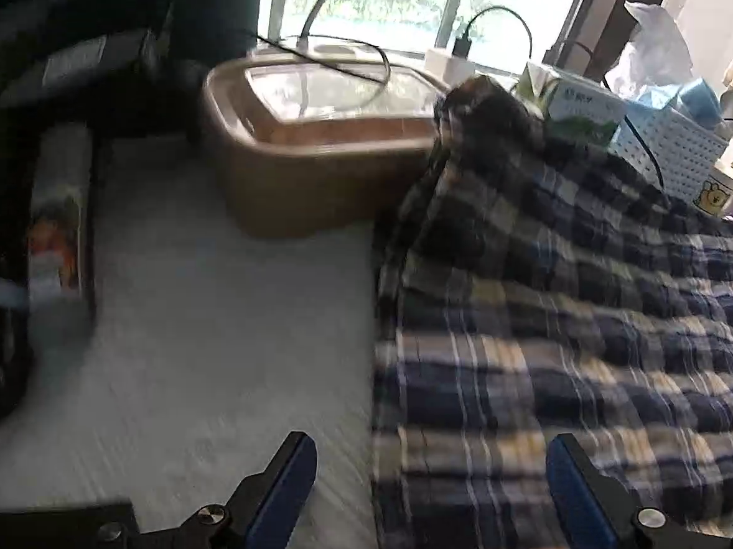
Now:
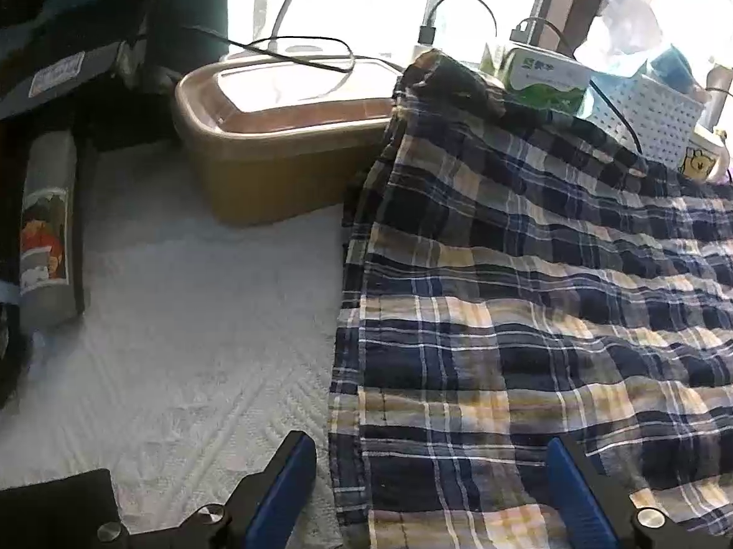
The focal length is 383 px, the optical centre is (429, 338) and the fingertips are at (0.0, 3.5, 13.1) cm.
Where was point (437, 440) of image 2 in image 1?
[477, 485]
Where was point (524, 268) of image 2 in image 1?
[552, 306]
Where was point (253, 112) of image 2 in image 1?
[287, 121]
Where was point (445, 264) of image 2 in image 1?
[477, 299]
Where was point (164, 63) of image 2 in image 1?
[189, 55]
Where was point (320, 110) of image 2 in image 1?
[357, 124]
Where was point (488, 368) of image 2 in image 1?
[523, 411]
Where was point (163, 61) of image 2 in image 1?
[188, 52]
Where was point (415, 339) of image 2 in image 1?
[453, 379]
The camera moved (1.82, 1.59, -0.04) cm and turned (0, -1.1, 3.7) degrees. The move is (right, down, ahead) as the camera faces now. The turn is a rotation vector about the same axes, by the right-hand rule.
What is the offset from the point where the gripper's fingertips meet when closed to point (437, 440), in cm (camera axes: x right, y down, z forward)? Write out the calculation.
In image 1: (477, 485)
Lens distortion: small
With the camera's turn undone = (477, 485) rotated by (0, 1.1, -3.7) degrees = (494, 482)
Disparity in x = 494 - 437 = 57 px
Pixels from centre = 494 - 429 = 65 px
Depth = (focal length · move right - pixels from centre · move ahead) / disparity = (383 · 1.82 - 65 · (-0.04)) / 57 = (697.06 - (-2.6)) / 57 = 699.66 / 57 = 12.3 cm
Right of the camera = (x - centre x) · depth / focal length = (437 - 429) · 12.3 / 383 = 0.3 cm
Down from the camera = (y - centre y) · depth / focal length = (440 - 338) · 12.3 / 383 = 3.3 cm
Offset = (right, down, depth) - fingertips = (0.3, 3.3, 12.3) - (0.0, 3.5, 13.1) = (0.3, -0.2, -0.8) cm
Would closing now pinch that exact spot? yes
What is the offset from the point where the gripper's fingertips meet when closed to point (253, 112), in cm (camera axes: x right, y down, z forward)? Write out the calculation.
In image 1: (287, 121)
Lens distortion: too large to triangulate
Depth by eye ≈ 15.9 cm
Right of the camera ≈ -9.2 cm
Down from the camera ≈ -11.9 cm
Offset = (right, down, depth) - fingertips = (-9.2, -11.9, 15.9) - (0.0, 3.5, 13.1) = (-9.2, -15.4, 2.8) cm
Would closing now pinch that exact spot? no
